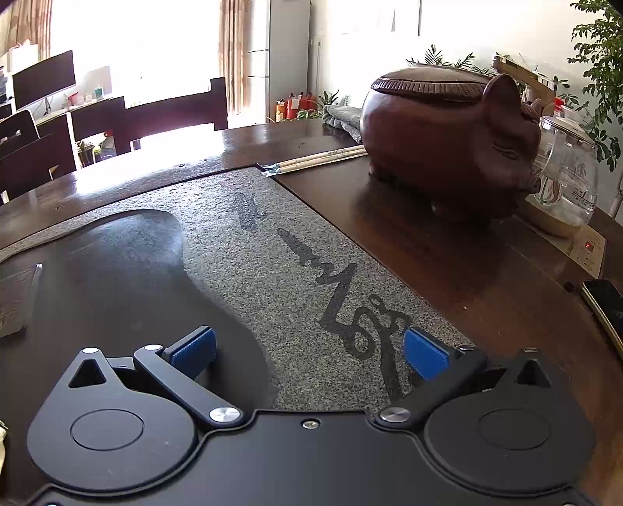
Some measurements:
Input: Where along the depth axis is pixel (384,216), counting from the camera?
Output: roughly 26.7cm
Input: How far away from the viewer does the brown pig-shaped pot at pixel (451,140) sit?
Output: roughly 21.2cm
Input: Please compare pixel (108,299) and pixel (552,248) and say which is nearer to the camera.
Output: pixel (108,299)
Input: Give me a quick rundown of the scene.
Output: The view is over a dark, glossy wooden table with a grey speckled stone-like slab on it, marked with dark calligraphy-like strokes. A brown pig-shaped pot sits toward the right, with clear glassware beside it and some thin sticks lying nearby. Behind the table are dark chairs, a monitor on a desk, a bright curtained window and some green plants.
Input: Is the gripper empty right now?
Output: Yes, there's nothing held between the two blue fingertips.
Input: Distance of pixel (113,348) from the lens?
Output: roughly 13.9cm
